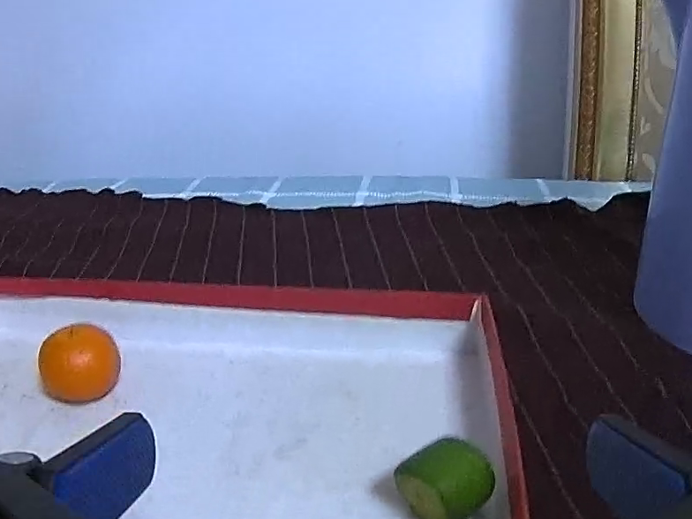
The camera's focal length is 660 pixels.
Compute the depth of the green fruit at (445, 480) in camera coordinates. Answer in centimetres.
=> ~21.5 cm.
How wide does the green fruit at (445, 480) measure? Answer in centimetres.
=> ~3.3 cm.
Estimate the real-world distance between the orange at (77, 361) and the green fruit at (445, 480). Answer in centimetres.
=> ~18.5 cm.
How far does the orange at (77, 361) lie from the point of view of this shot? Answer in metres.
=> ~0.291 m.
